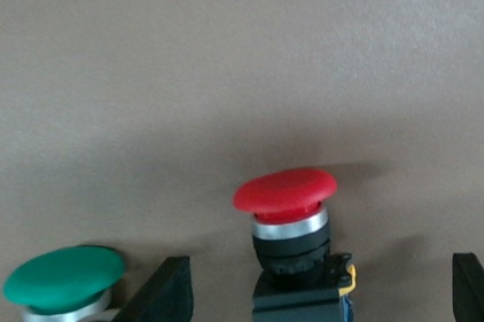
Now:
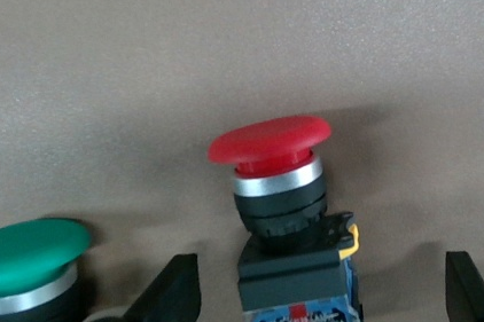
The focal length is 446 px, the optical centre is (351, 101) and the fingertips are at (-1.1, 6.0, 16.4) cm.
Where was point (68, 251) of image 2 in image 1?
[105, 277]
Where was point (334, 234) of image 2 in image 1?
[335, 273]
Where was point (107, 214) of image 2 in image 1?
[139, 244]
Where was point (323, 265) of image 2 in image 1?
[325, 300]
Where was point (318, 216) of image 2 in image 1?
[322, 257]
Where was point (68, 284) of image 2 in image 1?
[104, 306]
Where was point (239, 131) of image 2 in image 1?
[259, 181]
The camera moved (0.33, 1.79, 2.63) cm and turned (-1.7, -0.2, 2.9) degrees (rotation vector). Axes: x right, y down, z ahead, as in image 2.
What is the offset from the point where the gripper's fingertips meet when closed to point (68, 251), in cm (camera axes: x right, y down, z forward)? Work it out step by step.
In image 1: (105, 277)
Lens distortion: small
Corrected for the turn = (105, 277) rotated by (1.7, 0.2, -2.9) degrees = (119, 274)
Shift in x = 119 − 68 = 51 px
Pixels from centre = 119 − 351 = -232 px
Depth = (focal length × move right − pixels from centre × move ahead) / shift = (446 × 0.33 − (-232) × 2.63) / 51 = (147.18 − (-610.16)) / 51 = 757.34 / 51 = 14.8 cm
Right of the camera ≈ -9.5 cm
Down from the camera ≈ 5.1 cm
From the fingertips = (right, down, depth) − fingertips = (-9.5, 5.1, 14.8) − (-1.1, 6.0, 16.4) = (-8.4, -0.9, -1.6) cm
If I closed now, would that point be between the fingertips? no
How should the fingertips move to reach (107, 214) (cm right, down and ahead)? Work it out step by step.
In image 1: (139, 244)
Lens distortion: small
Corrected for the turn = (139, 244) rotated by (1.7, 0.2, -2.9) degrees = (150, 240)
Shift in x = 150 − 107 = 43 px
Pixels from centre = 150 − 351 = -201 px
Depth = (focal length × move right − pixels from centre × move ahead) / shift = (446 × 0.33 − (-201) × 2.63) / 43 = (147.18 − (-528.63)) / 43 = 675.81 / 43 = 15.7 cm
Right of the camera = (x − centre x) × depth / focal length = (107 − 351) × 15.7 / 446 = -8.6 cm
Down from the camera = (y − centre y) × depth / focal length = (214 − 101) × 15.7 / 446 = 4.0 cm
From the fingertips = (right, down, depth) − fingertips = (-8.6, 4.0, 15.7) − (-1.1, 6.0, 16.4) = (-7.5, -2.0, -0.7) cm
If I closed now, would that point be between the fingertips? no
